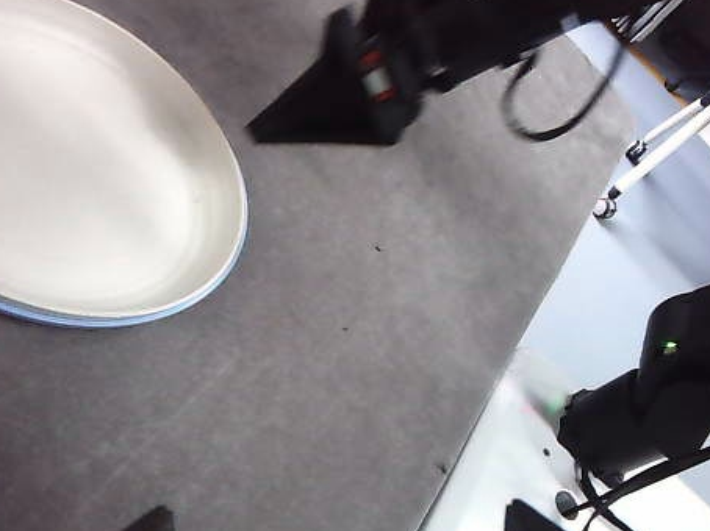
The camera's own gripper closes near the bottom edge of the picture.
Q: sideways and vertical correction to aim the gripper at the plates at (x=35, y=150)?
A: left 16.2 cm, then up 4.0 cm
Q: find the forward offset of the plates at (x=35, y=150) from the fingertips along the approach axis
A: 28.4 cm
